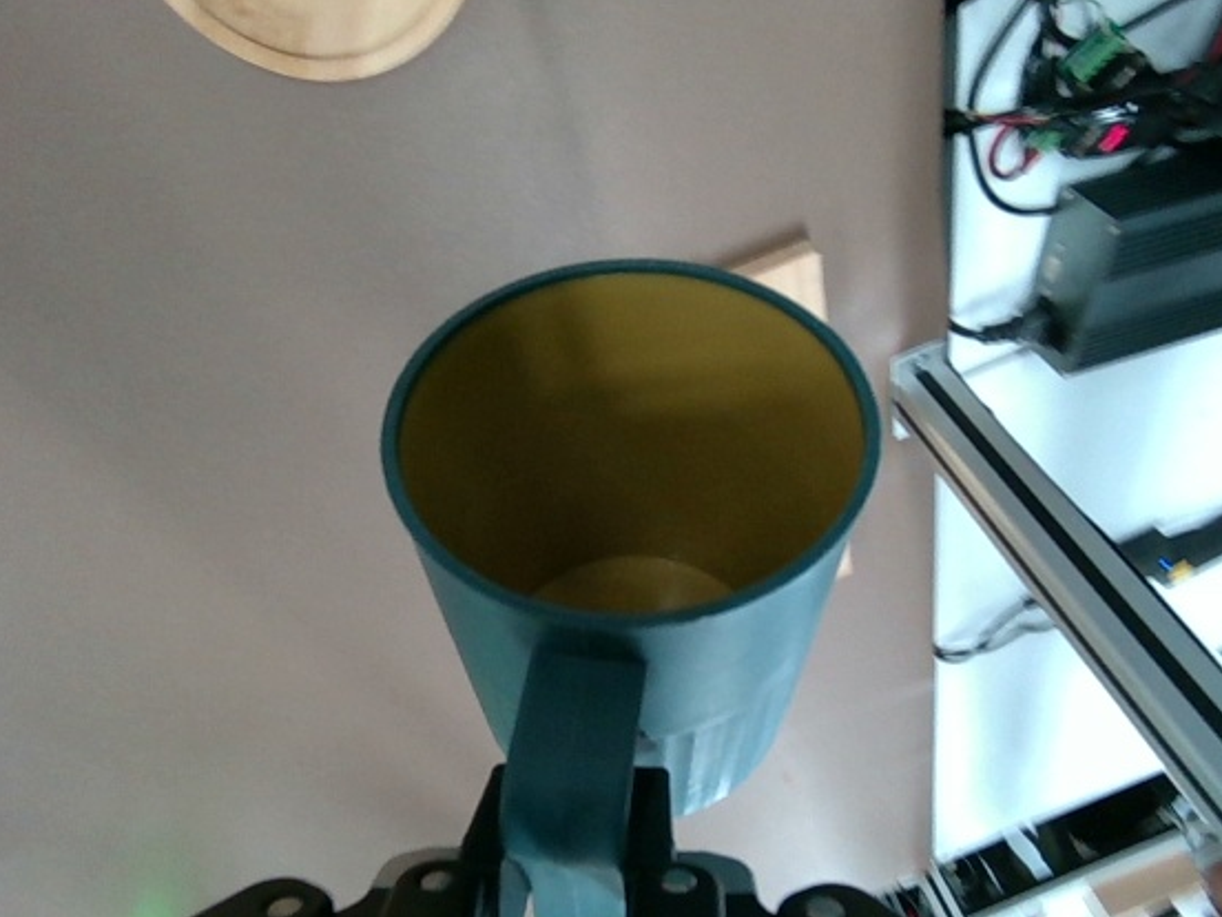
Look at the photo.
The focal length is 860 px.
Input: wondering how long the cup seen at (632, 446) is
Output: 11.0 cm
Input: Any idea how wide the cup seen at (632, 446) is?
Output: 7.0 cm
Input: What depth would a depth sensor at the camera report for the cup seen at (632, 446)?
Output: 20.1 cm
